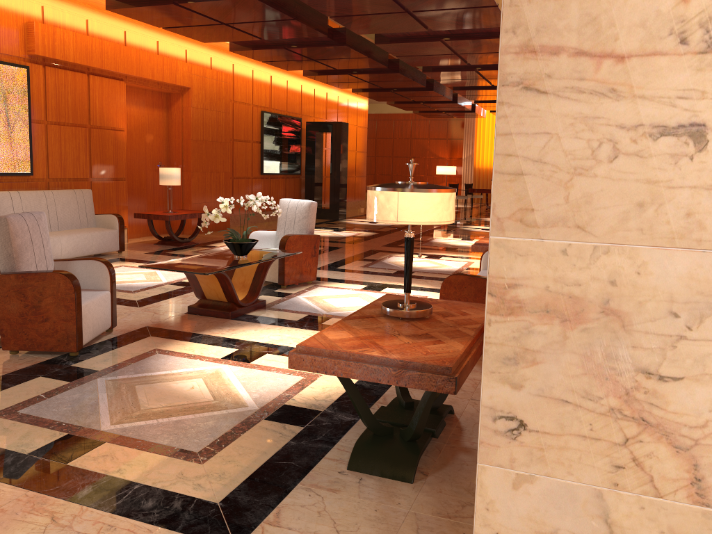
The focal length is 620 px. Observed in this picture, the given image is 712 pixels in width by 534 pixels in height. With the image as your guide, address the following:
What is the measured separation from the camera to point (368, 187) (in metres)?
3.06

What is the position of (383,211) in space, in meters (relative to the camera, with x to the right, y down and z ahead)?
(0.13, -0.15, 2.98)

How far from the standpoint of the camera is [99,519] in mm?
2352

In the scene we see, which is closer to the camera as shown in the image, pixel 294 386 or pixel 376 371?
pixel 376 371

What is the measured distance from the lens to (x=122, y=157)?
10043 mm

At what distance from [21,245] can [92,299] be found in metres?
0.60

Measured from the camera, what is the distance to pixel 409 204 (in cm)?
292

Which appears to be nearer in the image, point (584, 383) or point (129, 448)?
point (584, 383)

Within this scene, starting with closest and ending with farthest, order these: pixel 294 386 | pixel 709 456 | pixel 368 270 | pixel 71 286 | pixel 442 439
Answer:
pixel 709 456
pixel 442 439
pixel 294 386
pixel 71 286
pixel 368 270

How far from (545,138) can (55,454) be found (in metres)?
2.62

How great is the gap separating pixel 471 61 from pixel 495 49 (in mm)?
1196

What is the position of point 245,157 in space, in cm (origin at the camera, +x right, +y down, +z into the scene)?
(-243, -187, 1358)

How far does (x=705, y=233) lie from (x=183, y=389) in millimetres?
3121

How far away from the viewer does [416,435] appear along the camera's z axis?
2820 millimetres

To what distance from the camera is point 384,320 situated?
308 cm

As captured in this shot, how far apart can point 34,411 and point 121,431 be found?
0.60m

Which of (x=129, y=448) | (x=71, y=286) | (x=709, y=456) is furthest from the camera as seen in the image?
(x=71, y=286)

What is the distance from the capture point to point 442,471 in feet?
9.19

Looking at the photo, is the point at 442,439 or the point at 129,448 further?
the point at 442,439

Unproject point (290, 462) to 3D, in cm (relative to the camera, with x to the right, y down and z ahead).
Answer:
(-30, 102, 285)

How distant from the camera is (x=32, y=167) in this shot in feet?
27.5

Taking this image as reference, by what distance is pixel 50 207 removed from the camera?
27.4 feet

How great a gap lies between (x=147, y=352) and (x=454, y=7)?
17.4ft
